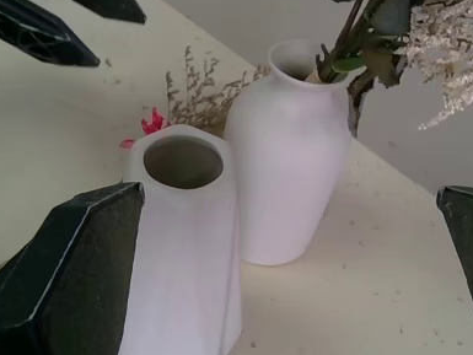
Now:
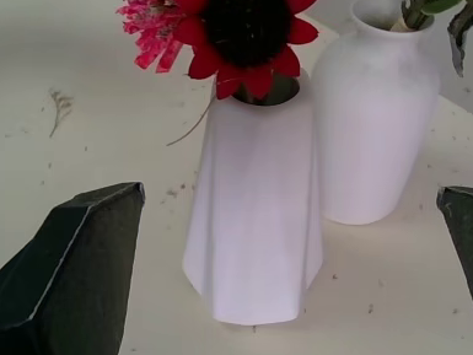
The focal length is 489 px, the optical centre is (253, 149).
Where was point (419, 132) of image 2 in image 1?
[331, 178]
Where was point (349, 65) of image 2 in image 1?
[265, 113]
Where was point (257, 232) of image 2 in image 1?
[162, 284]
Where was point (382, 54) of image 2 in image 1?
[297, 105]
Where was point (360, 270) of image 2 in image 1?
[271, 312]
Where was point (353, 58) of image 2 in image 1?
[269, 106]
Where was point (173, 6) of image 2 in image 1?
moved
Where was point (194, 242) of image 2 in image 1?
hidden
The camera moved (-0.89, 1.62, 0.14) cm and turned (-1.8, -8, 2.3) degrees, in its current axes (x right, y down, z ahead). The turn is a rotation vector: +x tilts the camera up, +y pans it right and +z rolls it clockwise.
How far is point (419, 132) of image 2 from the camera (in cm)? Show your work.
Match in image 1: (331, 178)
Lens distortion: small
Without the rotation = (331, 178) rotated by (1.8, 8, -2.3) degrees = (404, 159)
Parallax in y = 159 - 132 = 27 px
Pixels from centre = 159 - 149 = 10 px
Depth = (focal length * move down - pixels from centre * move ahead) / parallax = (489 * 1.62 - 10 * 0.14) / 27 = (792.18 - 1.4) / 27 = 790.78 / 27 = 29.3 cm
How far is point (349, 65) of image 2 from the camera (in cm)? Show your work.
Match in image 1: (265, 113)
Lens distortion: small
Without the rotation = (265, 113) rotated by (1.8, 8, -2.3) degrees = (332, 95)
Parallax in y = 95 - 65 = 30 px
Pixels from centre = 95 - 149 = -54 px
Depth = (focal length * move down - pixels from centre * move ahead) / parallax = (489 * 1.62 - (-54) * 0.14) / 30 = (792.18 - (-7.56)) / 30 = 799.74 / 30 = 26.7 cm
